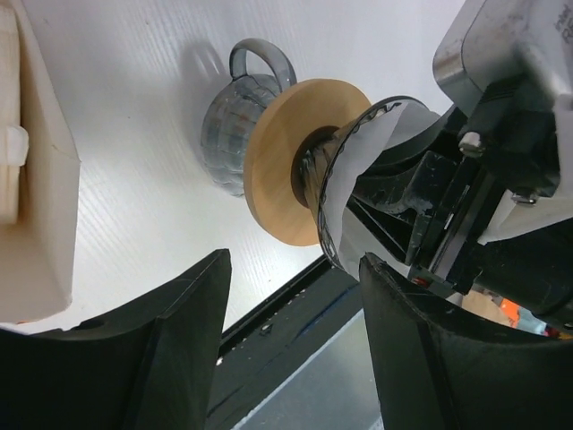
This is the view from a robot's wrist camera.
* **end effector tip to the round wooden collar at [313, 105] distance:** 118 mm
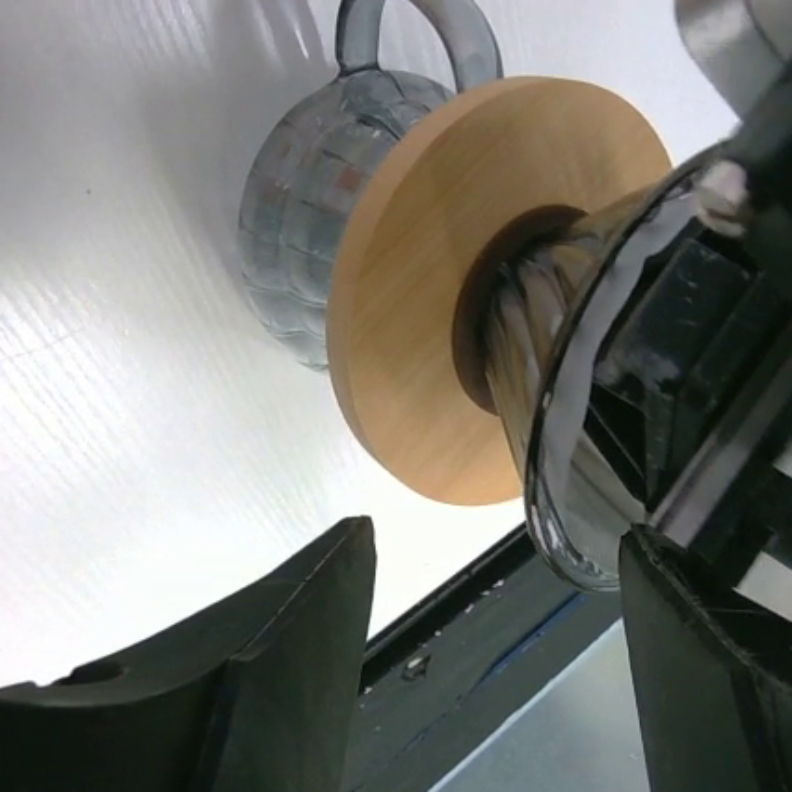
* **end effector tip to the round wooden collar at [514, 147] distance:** 94 mm
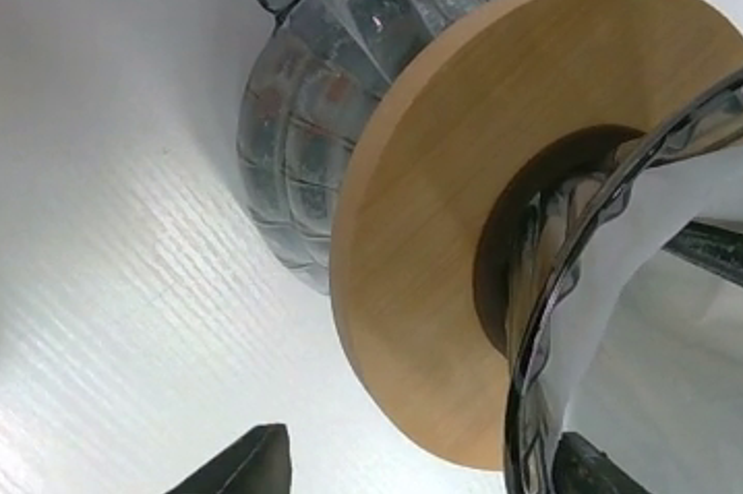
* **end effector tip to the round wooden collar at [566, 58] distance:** 86 mm
